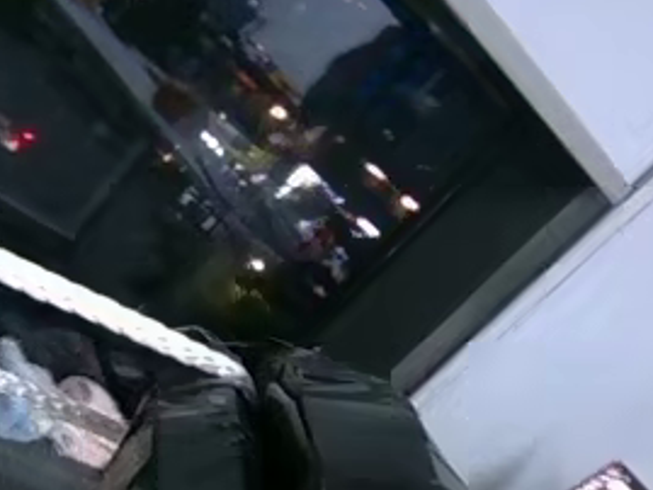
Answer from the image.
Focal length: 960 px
distance from the surface at column 353, row 452 to the surface at column 209, row 474?
11 mm
depth of the surface at column 219, row 483
69 mm
What's the as-the-crow-flies distance from the surface at column 219, row 483 to the surface at column 197, row 386?
16 mm
Can you tell how far the surface at column 353, row 452 is from the camera?
70 mm
The surface at column 304, row 479 — depth?
69 mm
I'd like the distance from the camera to the surface at column 263, row 386.
83 mm
What depth would a depth sensor at the camera report for the surface at column 197, row 386?
84 mm
Judge whether the surface at column 209, row 474 lies more than 100 mm away from the camera.
no
